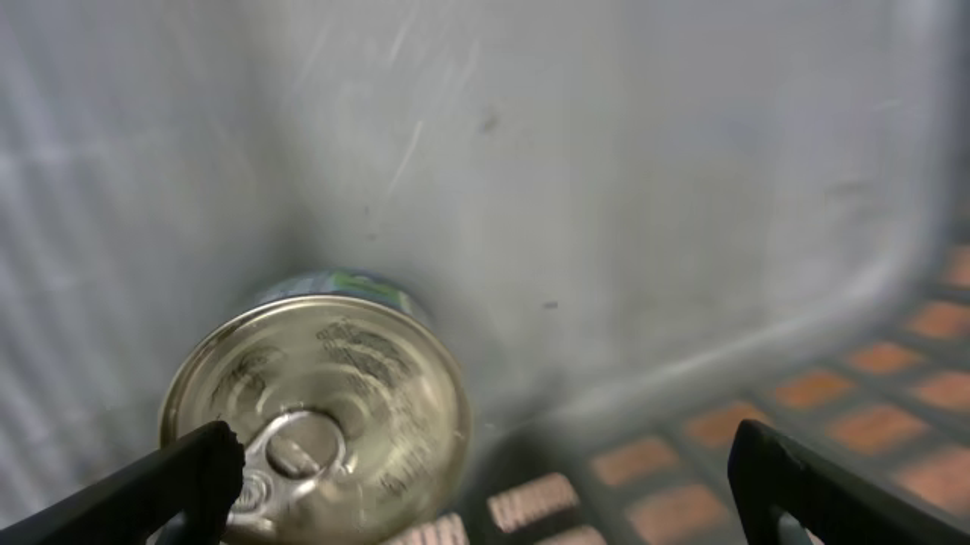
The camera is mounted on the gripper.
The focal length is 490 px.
From the fingertips, how far forward (along the gripper axis) is the tin can at column 325, row 373?
Answer:
Approx. 3.0 cm
Do we move right or left to line up with the tin can at column 325, row 373?
Answer:
Left
